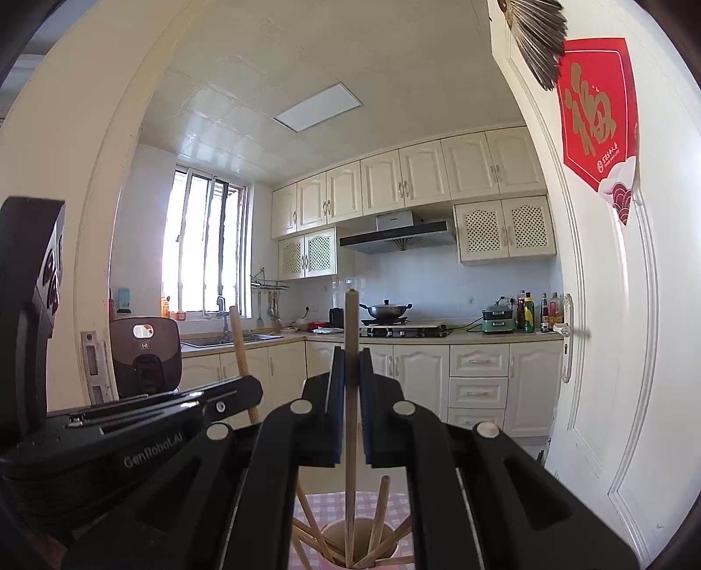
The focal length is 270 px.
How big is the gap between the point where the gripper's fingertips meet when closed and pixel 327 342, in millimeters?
2075

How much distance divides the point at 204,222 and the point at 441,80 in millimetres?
2215

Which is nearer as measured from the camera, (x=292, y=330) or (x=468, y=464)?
(x=468, y=464)

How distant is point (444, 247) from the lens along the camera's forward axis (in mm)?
2210

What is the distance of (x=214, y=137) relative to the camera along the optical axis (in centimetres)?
171.1

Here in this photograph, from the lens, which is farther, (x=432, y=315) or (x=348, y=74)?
(x=432, y=315)

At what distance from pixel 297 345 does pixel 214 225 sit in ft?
4.456

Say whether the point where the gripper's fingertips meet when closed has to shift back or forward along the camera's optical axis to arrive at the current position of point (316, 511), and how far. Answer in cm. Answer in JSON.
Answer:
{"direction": "forward", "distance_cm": 18.9}

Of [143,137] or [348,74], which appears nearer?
[348,74]

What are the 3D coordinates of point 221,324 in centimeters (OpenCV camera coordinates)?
(-111.8, 33.5, 214.5)

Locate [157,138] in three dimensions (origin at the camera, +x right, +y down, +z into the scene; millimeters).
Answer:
(-1528, -1161, 1497)

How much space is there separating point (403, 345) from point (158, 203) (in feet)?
7.111

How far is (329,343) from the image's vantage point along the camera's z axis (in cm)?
214.1

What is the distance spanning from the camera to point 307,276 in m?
2.629

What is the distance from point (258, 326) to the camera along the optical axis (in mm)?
2527

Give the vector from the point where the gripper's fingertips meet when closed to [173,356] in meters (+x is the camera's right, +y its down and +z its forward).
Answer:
(-0.571, 0.192, 0.585)

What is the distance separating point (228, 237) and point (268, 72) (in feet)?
5.434

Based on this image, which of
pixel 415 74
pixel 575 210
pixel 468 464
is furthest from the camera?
pixel 415 74

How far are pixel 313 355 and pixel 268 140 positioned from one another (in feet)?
5.952

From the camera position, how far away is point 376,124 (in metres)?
1.756

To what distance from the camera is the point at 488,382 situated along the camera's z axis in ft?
4.880

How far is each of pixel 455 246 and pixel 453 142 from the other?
866mm

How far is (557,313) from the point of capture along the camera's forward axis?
4.521ft

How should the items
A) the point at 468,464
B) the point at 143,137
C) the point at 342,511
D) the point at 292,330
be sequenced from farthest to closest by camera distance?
the point at 292,330
the point at 143,137
the point at 342,511
the point at 468,464

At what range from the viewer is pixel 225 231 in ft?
7.868

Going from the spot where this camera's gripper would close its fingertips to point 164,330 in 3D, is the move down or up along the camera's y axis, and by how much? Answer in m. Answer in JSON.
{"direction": "down", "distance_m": 0.107}

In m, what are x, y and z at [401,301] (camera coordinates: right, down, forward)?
(0.451, 0.146, 2.393)
